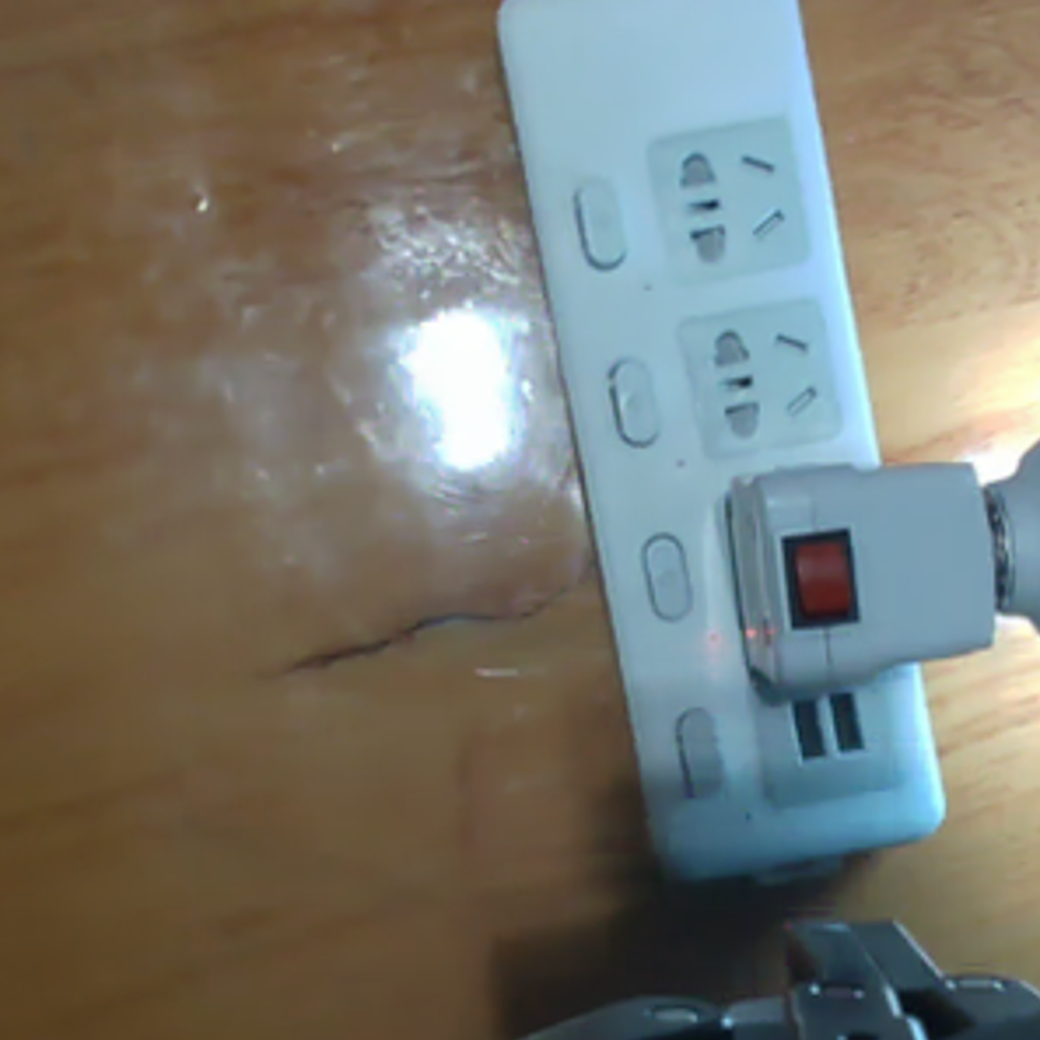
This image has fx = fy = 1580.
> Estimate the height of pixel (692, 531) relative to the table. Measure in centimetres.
3 cm.
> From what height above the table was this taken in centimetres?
40 cm.
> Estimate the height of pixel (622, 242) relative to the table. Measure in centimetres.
3 cm.
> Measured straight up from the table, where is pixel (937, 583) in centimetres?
9 cm.
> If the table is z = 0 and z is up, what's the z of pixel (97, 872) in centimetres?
0 cm.
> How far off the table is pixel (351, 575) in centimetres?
0 cm.
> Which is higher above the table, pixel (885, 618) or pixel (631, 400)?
Pixel (885, 618).
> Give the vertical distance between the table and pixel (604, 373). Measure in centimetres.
3 cm.
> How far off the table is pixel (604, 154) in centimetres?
3 cm.
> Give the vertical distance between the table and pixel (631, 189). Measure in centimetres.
3 cm.
